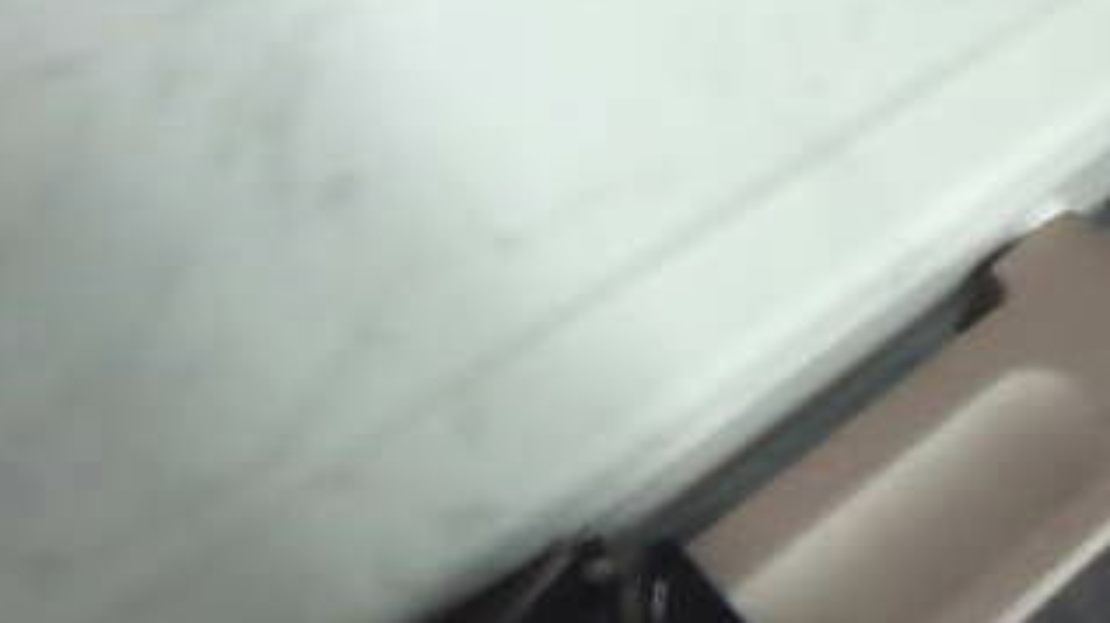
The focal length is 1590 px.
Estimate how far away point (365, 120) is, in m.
0.133
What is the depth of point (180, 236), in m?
0.125
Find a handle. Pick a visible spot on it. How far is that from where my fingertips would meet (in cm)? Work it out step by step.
Where the fingertips would meet: pixel (630, 532), depth ≈ 13.3 cm
Handle: pixel (996, 505), depth ≈ 13.9 cm
Forward = object depth - fingertip depth = 13.9 - 13.3 = 0.6 cm
Right of the fingertips ≈ 3.2 cm
Down from the fingertips ≈ -0.1 cm
Total distance = √(forward² + right² + down²) = √(0.6² + 3.2² + (-0.1)²) = 3.3 cm
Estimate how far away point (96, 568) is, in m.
0.111
